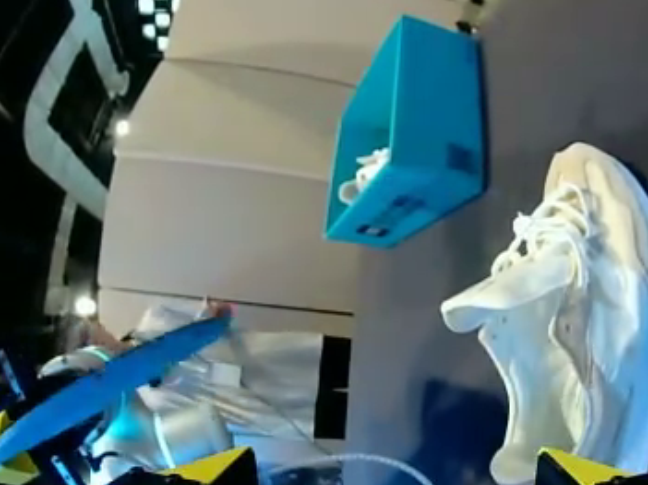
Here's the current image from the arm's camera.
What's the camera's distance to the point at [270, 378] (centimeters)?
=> 123 cm
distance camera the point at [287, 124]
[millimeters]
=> 2100 mm
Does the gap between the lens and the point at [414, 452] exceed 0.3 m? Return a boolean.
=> true
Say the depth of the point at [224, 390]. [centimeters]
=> 118 cm
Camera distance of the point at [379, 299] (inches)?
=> 33 in
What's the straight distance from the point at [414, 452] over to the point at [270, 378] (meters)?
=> 0.76 m
